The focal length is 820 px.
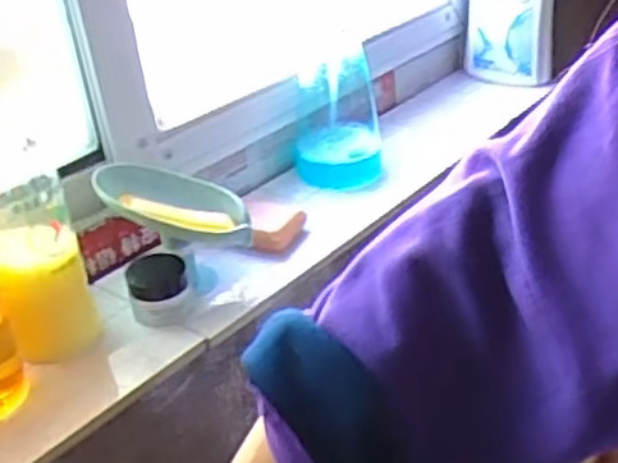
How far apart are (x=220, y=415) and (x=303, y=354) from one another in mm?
287

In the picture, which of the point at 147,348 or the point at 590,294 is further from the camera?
the point at 147,348

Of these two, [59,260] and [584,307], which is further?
[59,260]

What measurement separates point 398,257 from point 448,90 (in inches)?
26.07

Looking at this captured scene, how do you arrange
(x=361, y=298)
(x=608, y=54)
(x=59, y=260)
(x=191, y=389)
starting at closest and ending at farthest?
1. (x=608, y=54)
2. (x=361, y=298)
3. (x=59, y=260)
4. (x=191, y=389)

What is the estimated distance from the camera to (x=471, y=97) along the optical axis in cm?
96.6

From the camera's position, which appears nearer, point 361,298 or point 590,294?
point 590,294

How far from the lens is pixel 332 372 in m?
0.35

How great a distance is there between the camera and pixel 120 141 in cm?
62.9

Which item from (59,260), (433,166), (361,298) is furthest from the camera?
(433,166)

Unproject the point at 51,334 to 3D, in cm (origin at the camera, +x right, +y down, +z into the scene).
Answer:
(-16.5, 6.8, 54.4)

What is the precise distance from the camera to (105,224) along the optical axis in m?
0.64

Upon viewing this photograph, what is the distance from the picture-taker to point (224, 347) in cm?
60.7

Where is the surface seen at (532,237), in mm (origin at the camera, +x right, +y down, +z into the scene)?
(83, 2, 295)

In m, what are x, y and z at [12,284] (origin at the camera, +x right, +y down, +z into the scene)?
(-0.181, 0.034, 0.522)

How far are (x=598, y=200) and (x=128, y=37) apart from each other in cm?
42.2

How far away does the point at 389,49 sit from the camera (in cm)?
87.4

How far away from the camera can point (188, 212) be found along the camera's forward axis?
615mm

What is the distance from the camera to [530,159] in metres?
0.29

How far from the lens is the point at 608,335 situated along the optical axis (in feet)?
0.92

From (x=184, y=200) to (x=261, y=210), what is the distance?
10.3 cm

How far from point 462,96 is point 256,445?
2.231ft

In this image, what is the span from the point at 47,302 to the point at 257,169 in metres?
0.27
